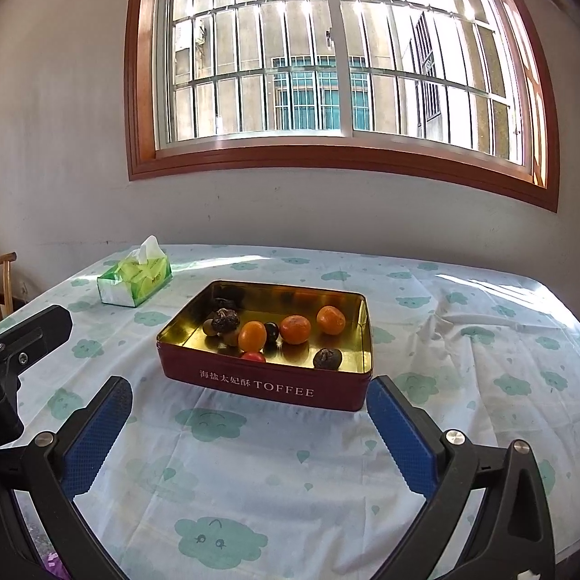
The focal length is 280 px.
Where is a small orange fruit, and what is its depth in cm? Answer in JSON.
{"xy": [295, 329], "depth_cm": 35.4}
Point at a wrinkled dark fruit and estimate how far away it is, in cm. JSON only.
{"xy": [325, 358], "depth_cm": 30.9}
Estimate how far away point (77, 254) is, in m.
1.203
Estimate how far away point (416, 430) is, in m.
0.069
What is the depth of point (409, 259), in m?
0.645
